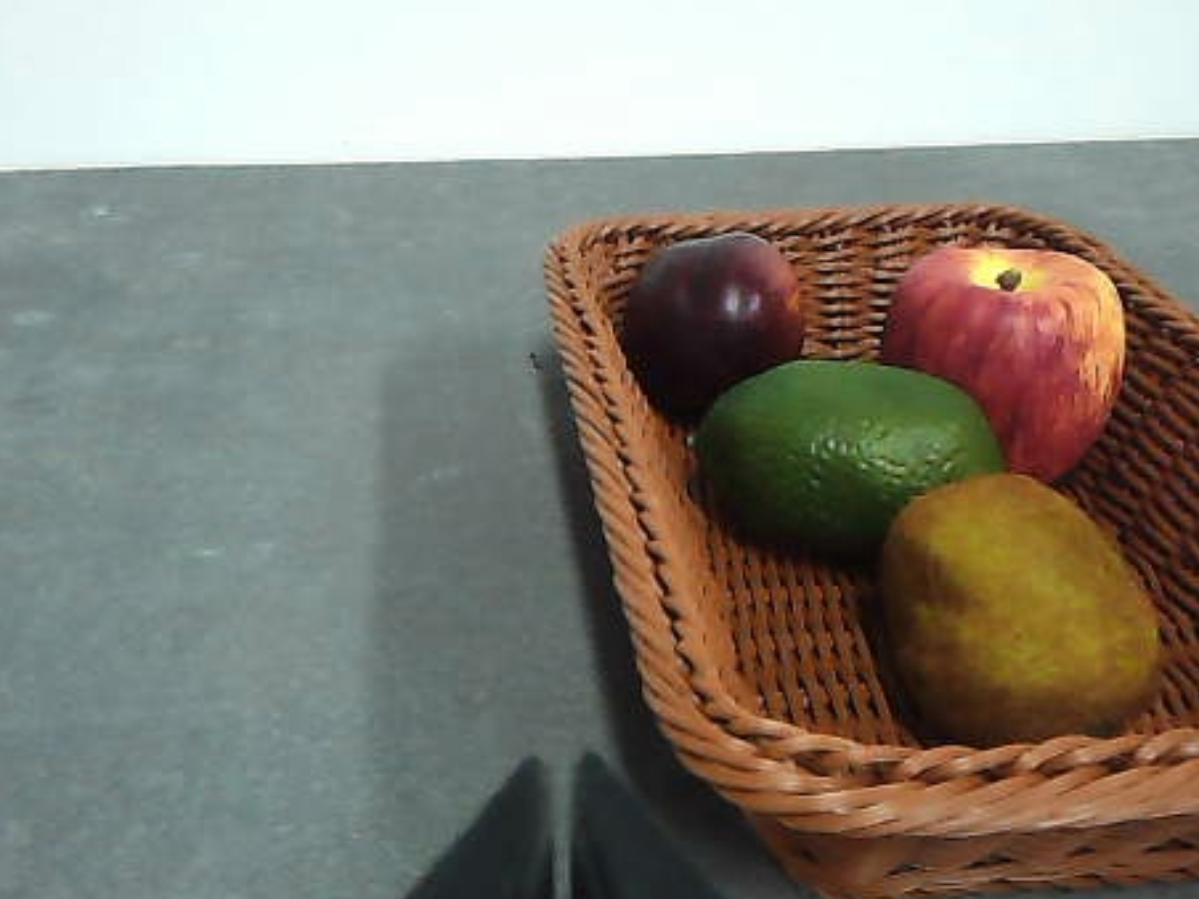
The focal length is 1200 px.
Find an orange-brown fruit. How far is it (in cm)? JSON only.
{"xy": [1014, 608], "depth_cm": 26.1}
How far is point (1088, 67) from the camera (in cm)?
73.4
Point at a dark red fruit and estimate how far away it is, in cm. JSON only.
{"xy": [712, 316], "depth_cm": 38.1}
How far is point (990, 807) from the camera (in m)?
0.203
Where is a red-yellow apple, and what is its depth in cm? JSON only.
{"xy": [1009, 343], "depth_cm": 34.1}
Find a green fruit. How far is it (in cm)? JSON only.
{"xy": [847, 446], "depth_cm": 31.5}
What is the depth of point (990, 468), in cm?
31.9
